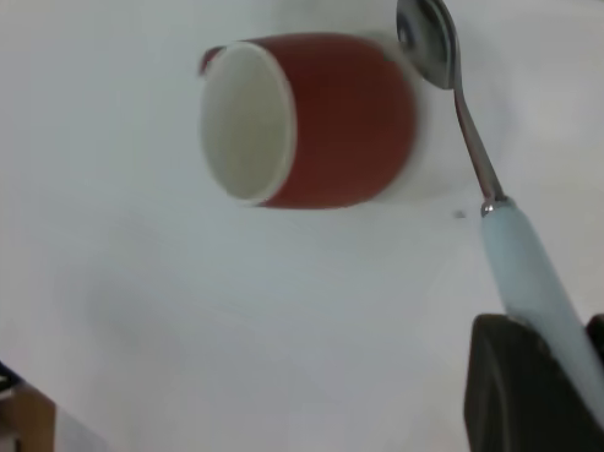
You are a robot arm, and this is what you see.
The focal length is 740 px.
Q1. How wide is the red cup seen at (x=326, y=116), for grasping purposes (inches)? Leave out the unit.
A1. 4.4

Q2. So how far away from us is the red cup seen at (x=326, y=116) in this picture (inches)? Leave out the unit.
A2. 13.5

